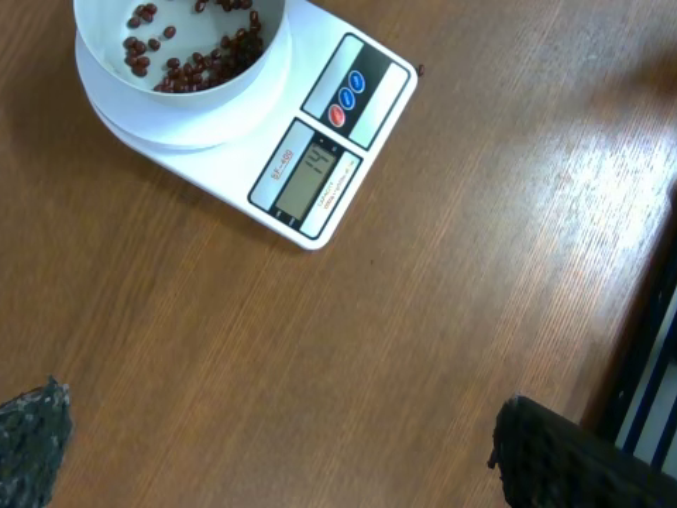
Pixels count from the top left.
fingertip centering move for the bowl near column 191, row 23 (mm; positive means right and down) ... (-65, -77)
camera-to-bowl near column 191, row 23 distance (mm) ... 299
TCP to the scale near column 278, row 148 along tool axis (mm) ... 242
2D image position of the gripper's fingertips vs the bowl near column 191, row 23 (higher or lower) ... lower
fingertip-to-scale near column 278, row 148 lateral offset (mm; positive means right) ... -8
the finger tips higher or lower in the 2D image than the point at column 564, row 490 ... higher
